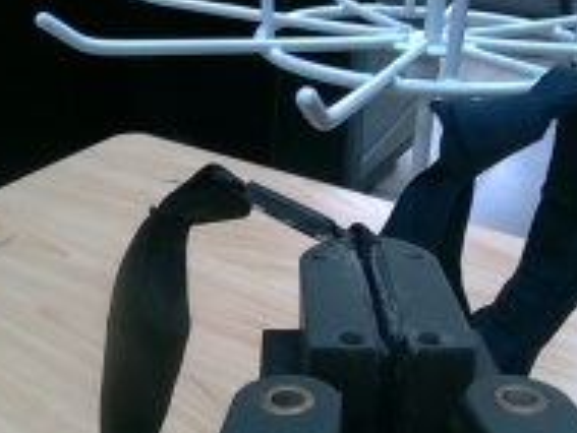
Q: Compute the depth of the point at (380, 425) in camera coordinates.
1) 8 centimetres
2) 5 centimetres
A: 1) 8 centimetres
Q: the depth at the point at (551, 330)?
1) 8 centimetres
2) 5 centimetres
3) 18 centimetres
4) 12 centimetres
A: 3) 18 centimetres
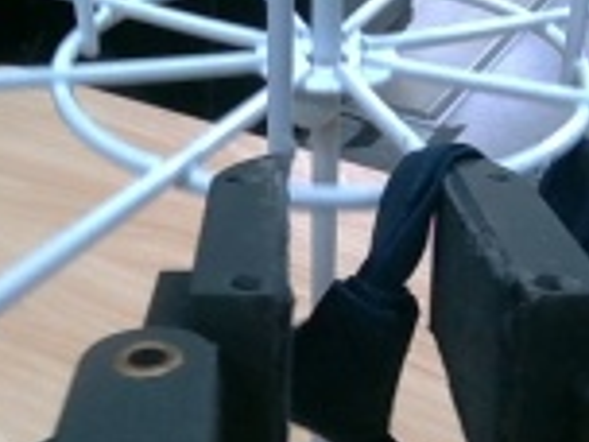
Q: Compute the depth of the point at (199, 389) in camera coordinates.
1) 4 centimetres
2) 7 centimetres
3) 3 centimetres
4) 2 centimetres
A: 2) 7 centimetres
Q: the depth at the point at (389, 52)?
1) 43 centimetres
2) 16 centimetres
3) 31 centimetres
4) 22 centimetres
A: 2) 16 centimetres
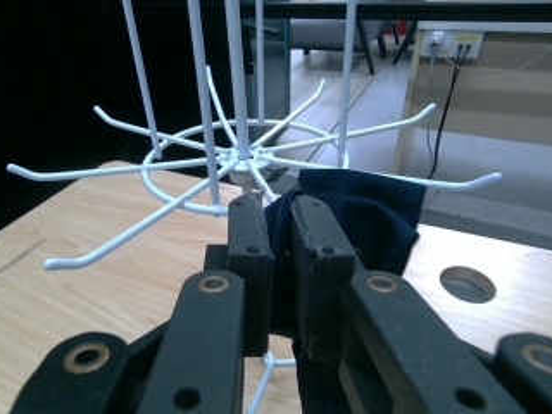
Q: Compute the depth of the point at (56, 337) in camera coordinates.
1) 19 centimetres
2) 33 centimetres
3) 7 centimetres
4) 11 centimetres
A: 2) 33 centimetres
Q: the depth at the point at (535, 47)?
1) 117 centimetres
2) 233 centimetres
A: 1) 117 centimetres
